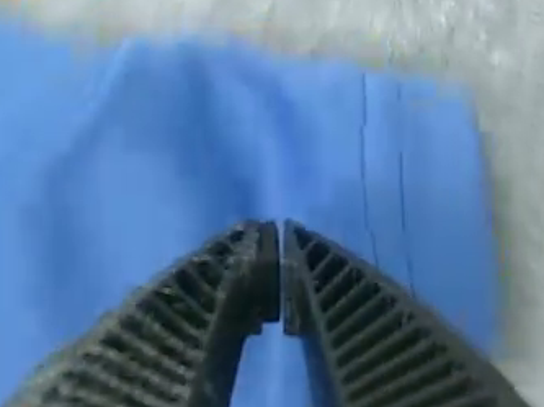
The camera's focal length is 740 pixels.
The spot at pixel 77,20 is how far from the camera?
Answer:
I'd say 174 mm.
Of the spot at pixel 242,234 and the spot at pixel 492,187, which sits deeper in the scene?
Answer:
The spot at pixel 492,187, by depth.
Quick one: depth of the spot at pixel 221,89?
Answer:
It's 168 mm away.
Check: the spot at pixel 358,275 nearer than 300 mm to camera? Return a boolean.
Answer:
True
What's the camera depth reading for the spot at pixel 365,232?
Answer:
It's about 163 mm away.
distance camera the spot at pixel 322,319
Answer:
About 110 mm.
Using depth, how far is the spot at pixel 492,187 from the spot at pixel 221,89?
Answer:
Looks like 66 mm.
